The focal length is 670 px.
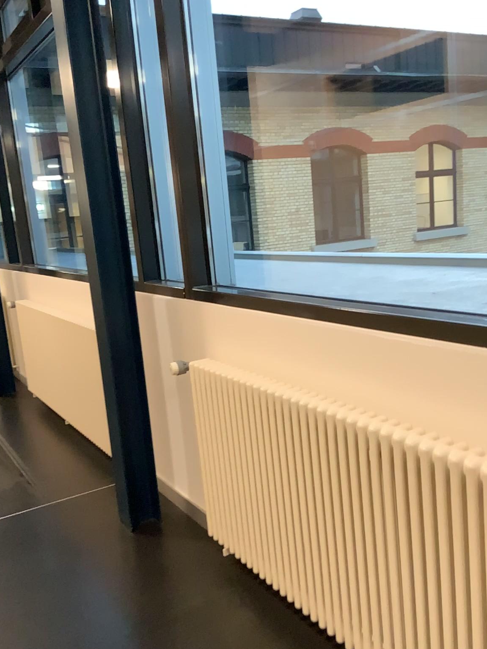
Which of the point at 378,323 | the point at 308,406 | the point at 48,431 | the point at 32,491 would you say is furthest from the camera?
the point at 48,431

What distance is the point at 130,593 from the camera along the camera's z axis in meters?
2.55

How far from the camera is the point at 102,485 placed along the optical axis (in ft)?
12.0

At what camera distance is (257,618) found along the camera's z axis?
7.56 ft

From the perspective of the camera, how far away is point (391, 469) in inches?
65.1

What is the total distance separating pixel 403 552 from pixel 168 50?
2.10m

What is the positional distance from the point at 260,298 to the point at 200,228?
2.13 ft

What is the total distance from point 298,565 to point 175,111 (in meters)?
1.80

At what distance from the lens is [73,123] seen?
9.34 feet

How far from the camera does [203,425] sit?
2612 mm

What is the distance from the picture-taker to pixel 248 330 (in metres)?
2.42

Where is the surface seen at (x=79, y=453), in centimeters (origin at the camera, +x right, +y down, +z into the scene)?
(-102, 81, 420)

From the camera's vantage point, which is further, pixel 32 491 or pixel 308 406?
pixel 32 491

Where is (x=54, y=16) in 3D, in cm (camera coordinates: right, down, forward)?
(-76, -125, 275)

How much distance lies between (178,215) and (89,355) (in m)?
1.41

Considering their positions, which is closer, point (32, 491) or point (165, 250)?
point (165, 250)

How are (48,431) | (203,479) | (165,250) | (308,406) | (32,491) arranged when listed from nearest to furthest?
(308,406)
(203,479)
(165,250)
(32,491)
(48,431)

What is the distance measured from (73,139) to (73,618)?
190 cm

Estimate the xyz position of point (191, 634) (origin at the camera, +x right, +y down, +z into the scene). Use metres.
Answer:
(-0.18, 1.05, 2.26)

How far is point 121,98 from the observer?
10.3 ft

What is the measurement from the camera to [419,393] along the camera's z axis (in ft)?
5.53

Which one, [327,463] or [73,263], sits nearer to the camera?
[327,463]

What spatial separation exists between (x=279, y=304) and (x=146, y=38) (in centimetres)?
137
